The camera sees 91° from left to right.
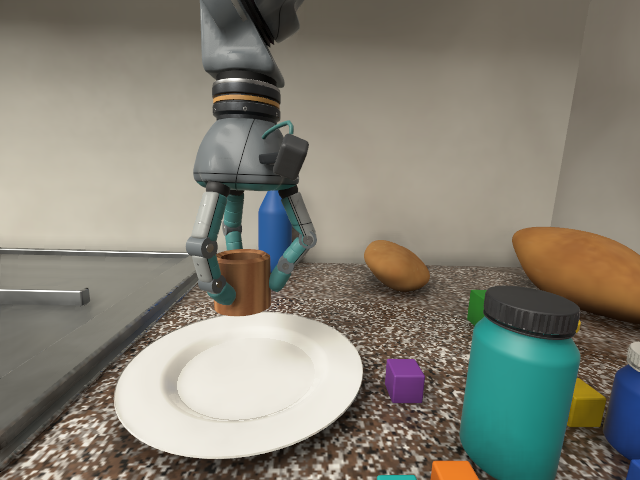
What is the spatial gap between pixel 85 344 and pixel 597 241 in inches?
30.86

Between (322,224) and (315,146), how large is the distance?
0.189m

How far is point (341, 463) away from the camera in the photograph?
9.22 inches

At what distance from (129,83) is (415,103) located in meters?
0.656

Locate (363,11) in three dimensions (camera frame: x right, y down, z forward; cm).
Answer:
(9.7, -50.9, 69.7)

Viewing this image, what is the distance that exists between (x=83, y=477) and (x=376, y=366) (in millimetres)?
270

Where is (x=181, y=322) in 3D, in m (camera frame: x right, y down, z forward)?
(-0.199, 0.118, 0.450)

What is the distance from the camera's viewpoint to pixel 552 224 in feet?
3.267

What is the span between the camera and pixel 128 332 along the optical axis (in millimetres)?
392

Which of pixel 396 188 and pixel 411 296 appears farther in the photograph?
pixel 396 188

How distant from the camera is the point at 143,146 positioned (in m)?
0.731

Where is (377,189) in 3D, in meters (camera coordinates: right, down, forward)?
(0.142, -0.125, 0.773)

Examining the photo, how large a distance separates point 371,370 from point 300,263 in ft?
1.503

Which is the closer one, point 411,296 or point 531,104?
point 411,296

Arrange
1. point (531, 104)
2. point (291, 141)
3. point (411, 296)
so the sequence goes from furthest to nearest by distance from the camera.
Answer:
point (531, 104) → point (411, 296) → point (291, 141)

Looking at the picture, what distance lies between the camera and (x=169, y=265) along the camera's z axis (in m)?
0.709

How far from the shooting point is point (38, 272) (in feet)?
2.062

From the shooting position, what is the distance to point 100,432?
0.835 ft

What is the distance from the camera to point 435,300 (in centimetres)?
56.9

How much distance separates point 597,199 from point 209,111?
117.2 cm

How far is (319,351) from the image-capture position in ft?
1.187

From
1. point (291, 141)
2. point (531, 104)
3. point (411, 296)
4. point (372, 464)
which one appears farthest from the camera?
point (531, 104)

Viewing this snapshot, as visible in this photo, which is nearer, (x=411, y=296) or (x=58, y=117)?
(x=411, y=296)
